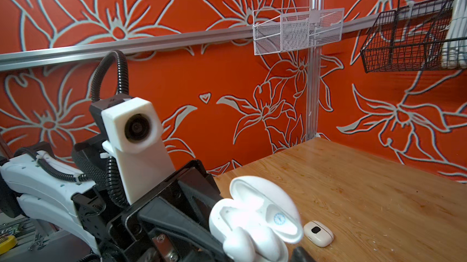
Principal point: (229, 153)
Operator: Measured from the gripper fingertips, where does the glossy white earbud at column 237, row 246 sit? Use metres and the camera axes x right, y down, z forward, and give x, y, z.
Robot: (0.007, -0.006, -0.002)
